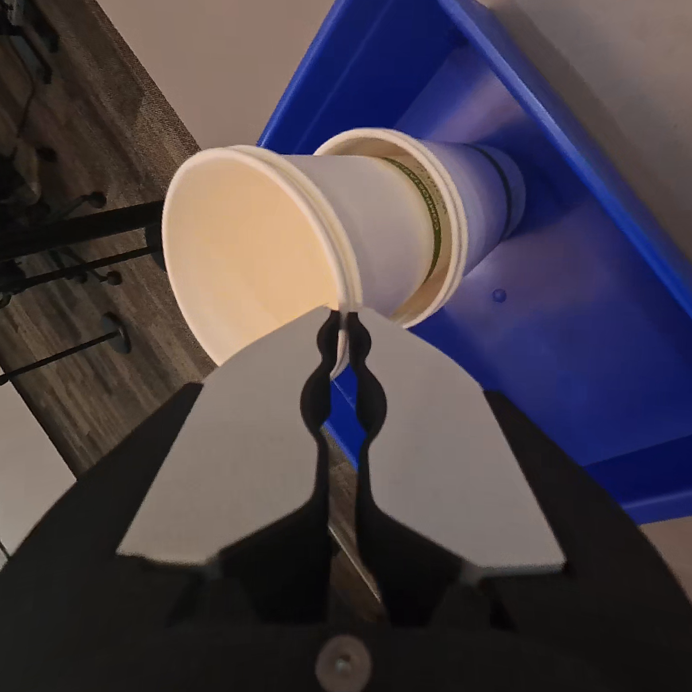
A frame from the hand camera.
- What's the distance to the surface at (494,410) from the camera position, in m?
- Maybe 0.089 metres.
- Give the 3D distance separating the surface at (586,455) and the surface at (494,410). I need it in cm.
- About 26.8 centimetres.
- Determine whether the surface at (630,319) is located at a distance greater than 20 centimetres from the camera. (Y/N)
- Y
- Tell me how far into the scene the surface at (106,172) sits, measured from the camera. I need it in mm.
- Around 1959 millimetres.
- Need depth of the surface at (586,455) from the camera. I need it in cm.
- It's roughly 31.2 centimetres from the lens.
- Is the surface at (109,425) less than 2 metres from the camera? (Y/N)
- N
